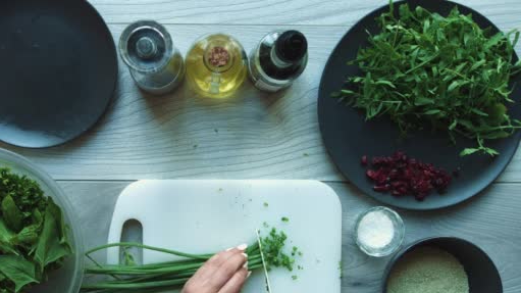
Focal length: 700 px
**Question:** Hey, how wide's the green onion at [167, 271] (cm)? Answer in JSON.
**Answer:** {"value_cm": 5.6}

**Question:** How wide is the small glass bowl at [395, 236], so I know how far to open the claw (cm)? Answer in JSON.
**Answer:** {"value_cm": 7.0}

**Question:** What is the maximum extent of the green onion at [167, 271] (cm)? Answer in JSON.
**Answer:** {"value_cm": 28.9}

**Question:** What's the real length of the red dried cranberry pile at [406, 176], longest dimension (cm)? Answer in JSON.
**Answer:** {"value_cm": 12.2}

